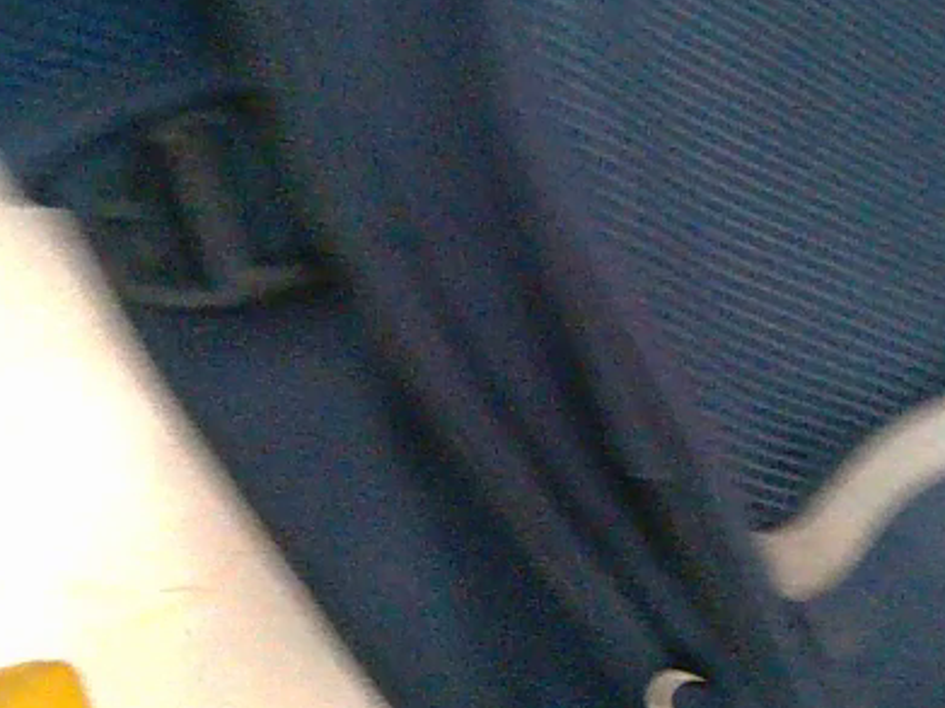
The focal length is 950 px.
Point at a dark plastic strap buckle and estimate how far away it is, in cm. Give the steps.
Location: (177, 247)
Edges: (148, 129), (231, 306)
Span in the image = sqrt((231 - 148)^2 + (306 - 129)^2) = 195 px
Physical span: about 3.1 cm
Distance = focal length * physical span / span in the image = 950 * 3.1 / 195 = 15.1 cm
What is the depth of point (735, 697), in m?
0.139
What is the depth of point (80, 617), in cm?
17.8
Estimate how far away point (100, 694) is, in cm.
17.8
